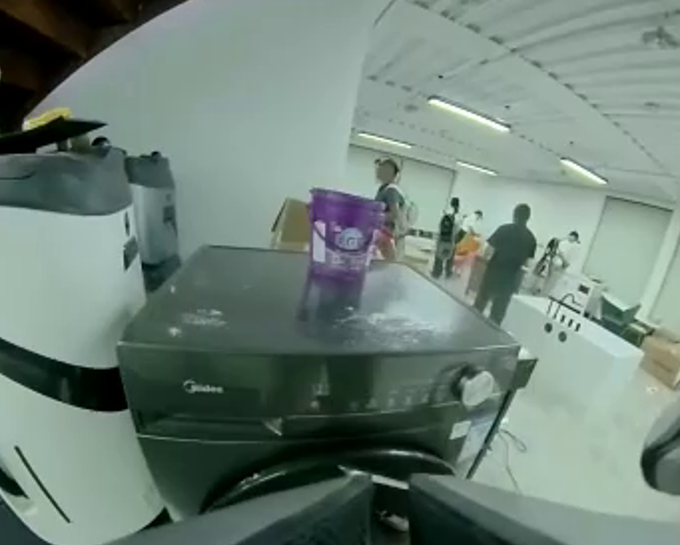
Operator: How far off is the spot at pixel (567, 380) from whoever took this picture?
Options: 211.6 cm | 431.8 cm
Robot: 211.6 cm
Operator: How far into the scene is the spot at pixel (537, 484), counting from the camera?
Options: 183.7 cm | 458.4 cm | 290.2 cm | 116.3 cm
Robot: 116.3 cm
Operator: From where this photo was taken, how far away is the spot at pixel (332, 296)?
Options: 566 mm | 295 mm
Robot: 566 mm
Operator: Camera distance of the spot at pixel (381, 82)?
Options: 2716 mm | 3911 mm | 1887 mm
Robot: 3911 mm
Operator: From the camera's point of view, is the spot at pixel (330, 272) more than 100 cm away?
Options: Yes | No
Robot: No
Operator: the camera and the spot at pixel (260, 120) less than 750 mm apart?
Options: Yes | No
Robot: No
